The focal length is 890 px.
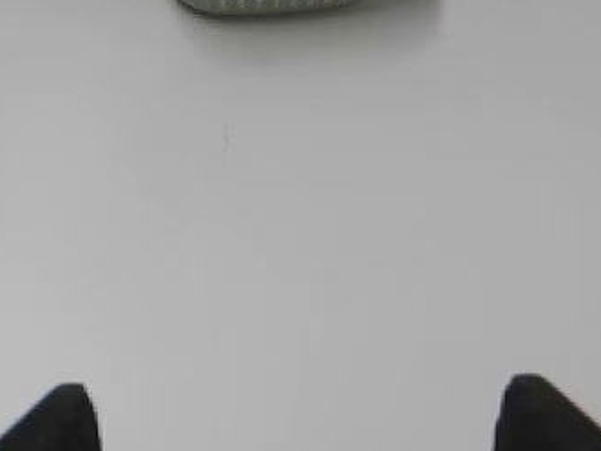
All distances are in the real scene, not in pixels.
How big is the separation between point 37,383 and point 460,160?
0.752 feet

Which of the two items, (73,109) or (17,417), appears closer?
(17,417)

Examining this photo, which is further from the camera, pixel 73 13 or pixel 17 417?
pixel 73 13

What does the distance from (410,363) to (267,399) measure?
0.209 ft

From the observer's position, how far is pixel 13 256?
0.394 metres

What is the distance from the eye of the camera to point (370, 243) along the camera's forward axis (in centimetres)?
41.3

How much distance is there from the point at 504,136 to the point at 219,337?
0.617 ft

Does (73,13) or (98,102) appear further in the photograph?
(73,13)

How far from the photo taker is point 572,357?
38.5 cm

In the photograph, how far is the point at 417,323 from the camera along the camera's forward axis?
38.9 centimetres

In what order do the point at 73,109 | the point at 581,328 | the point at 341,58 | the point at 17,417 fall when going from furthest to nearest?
the point at 341,58 → the point at 73,109 → the point at 581,328 → the point at 17,417

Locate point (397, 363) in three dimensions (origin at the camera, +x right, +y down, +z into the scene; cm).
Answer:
(4.1, 5.9, 37.6)

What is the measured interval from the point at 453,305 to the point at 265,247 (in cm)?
8.9

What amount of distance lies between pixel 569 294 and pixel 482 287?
0.132 ft

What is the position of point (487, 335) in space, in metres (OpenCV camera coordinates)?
(0.082, 0.049, 0.388)

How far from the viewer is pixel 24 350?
0.367m

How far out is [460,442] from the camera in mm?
357

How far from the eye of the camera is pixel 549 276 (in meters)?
0.410

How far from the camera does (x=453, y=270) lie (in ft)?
1.336

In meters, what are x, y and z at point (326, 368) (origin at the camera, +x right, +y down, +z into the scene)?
(0.011, 0.060, 0.372)

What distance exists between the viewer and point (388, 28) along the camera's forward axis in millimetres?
505

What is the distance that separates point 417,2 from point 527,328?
219 millimetres

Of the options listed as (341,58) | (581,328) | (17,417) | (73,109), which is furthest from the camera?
(341,58)
